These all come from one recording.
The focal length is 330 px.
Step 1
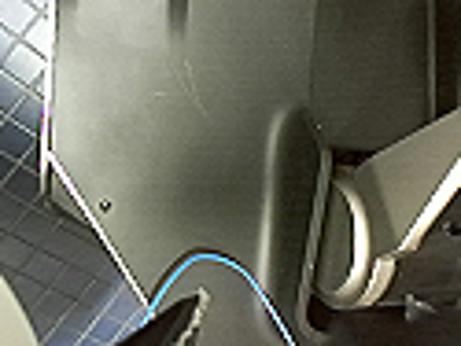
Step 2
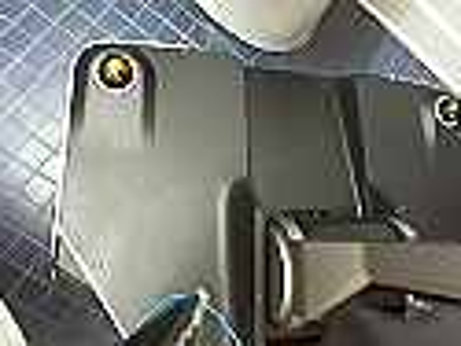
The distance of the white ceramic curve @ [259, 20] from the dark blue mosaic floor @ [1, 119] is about fifty-seven centimetres.
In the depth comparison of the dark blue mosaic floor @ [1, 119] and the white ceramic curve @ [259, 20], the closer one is the dark blue mosaic floor.
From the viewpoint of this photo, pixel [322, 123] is fifty-five centimetres away.
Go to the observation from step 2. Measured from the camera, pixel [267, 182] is forty-eight centimetres away.
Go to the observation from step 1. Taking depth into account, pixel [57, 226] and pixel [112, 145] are thirty-seven centimetres apart.
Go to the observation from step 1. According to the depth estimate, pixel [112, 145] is twenty-seven centimetres from the camera.
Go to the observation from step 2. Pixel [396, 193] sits fifty centimetres from the camera.
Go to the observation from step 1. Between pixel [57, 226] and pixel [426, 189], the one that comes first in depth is pixel [426, 189].
